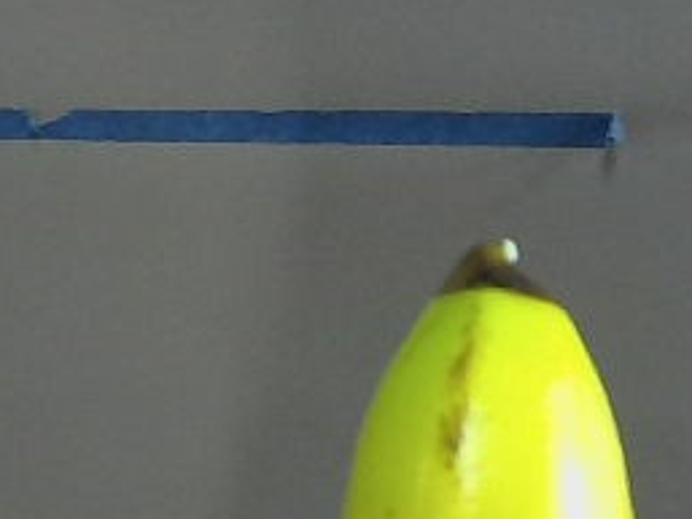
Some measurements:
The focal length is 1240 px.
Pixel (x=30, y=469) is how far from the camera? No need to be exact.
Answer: About 0.40 m.
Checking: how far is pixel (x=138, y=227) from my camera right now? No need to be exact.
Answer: About 0.39 m.
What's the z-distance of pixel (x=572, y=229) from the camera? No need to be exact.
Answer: About 0.35 m.
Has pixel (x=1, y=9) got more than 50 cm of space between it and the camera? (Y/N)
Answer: N.
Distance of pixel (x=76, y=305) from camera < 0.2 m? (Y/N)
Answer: N.
